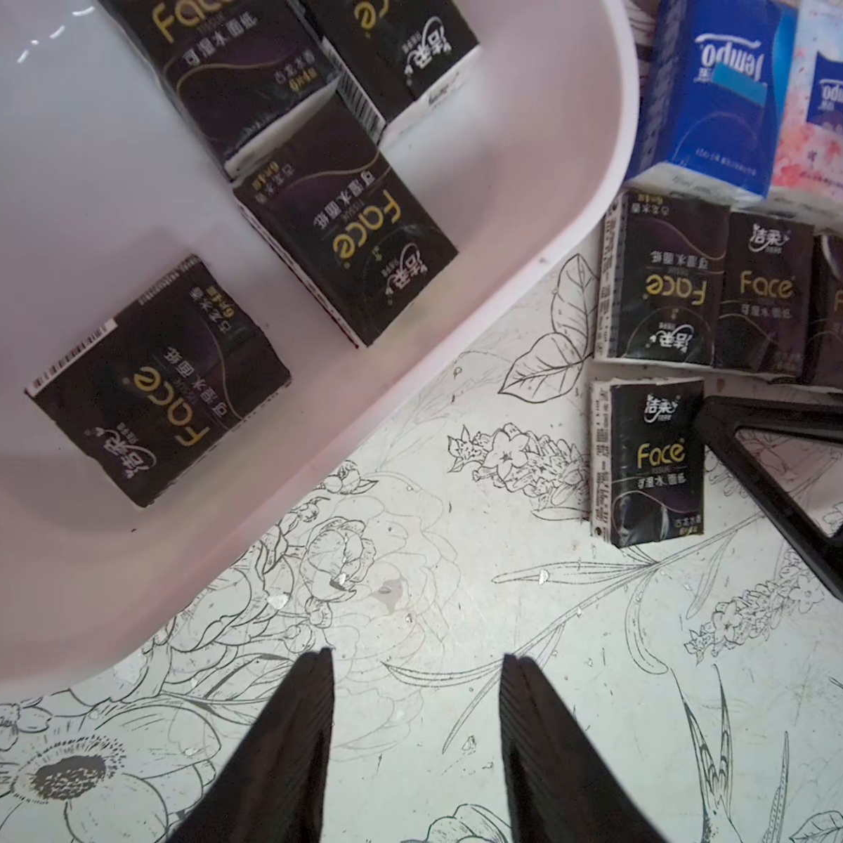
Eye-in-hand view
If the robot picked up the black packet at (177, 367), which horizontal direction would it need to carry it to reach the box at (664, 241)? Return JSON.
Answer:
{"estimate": "right"}
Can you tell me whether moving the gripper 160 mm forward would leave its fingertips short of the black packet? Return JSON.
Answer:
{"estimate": false}
